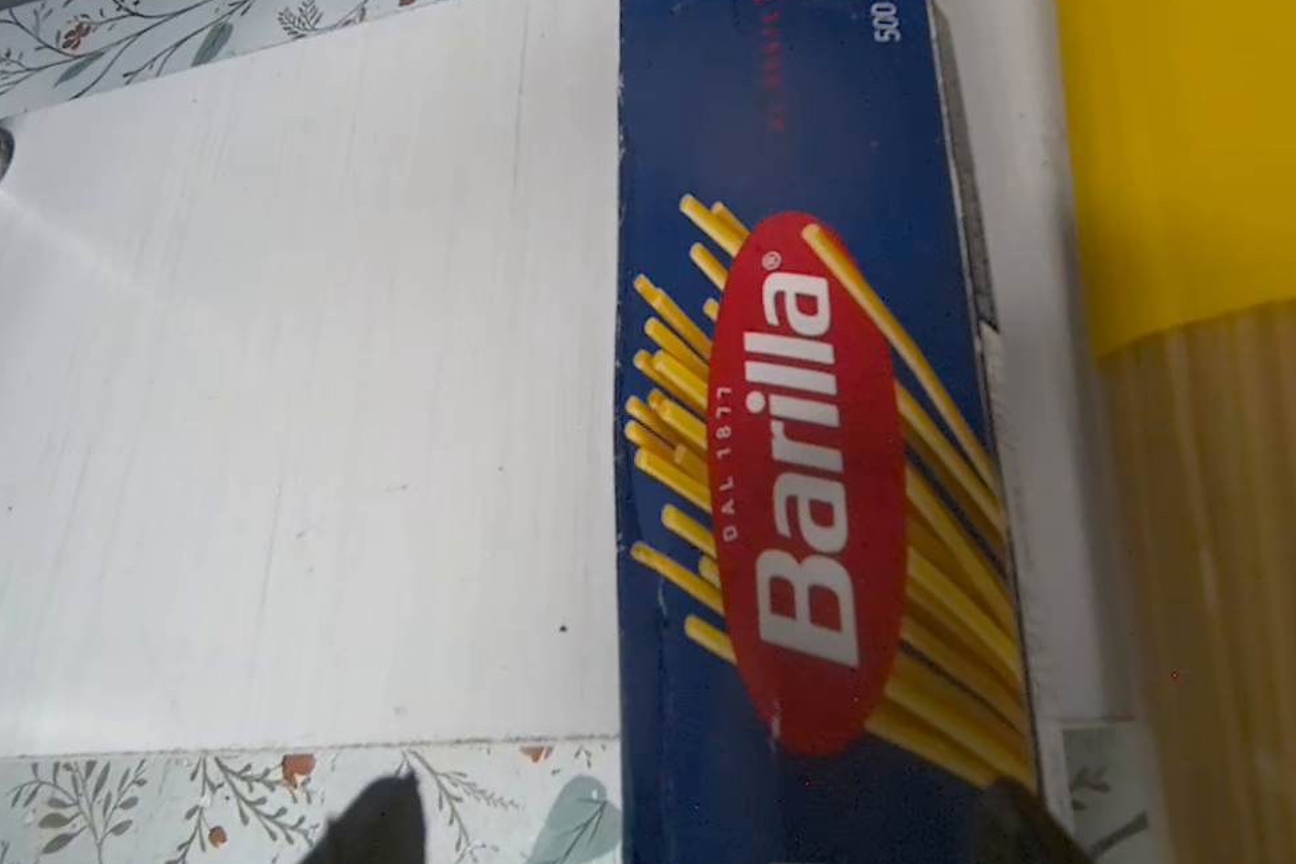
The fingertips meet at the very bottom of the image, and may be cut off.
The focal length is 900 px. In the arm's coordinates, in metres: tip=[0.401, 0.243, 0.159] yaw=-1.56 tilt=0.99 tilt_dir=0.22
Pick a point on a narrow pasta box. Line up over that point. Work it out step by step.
Narrow pasta box: at (793, 394)
Where the gripper would land: (769, 829)
Offset right in the image ≈ 0.008 m
Offset up in the image ≈ 0.060 m
Image right, in the arm's axes = (cos(yaw), sin(yaw)) = (cos(-1.56), sin(-1.56)) = (0.011, -1.000)
Image up, in the arm's axes = (-sin(yaw), cos(yaw)) = (1.000, 0.011)
Move = offset right * image right + offset up * image up = 0.008 * (0.011, -1.000) + 0.060 * (1.000, 0.011) = (0.060, -0.007) m
Target = tip + move = (0.401, 0.243) + (0.060, -0.007) = (0.461, 0.236) m
Length of the move = sqrt(0.060^2 + (-0.007)^2) = 0.060 m
Lined up already (within 0.02 m)? 0.060 >= 0.02, so no
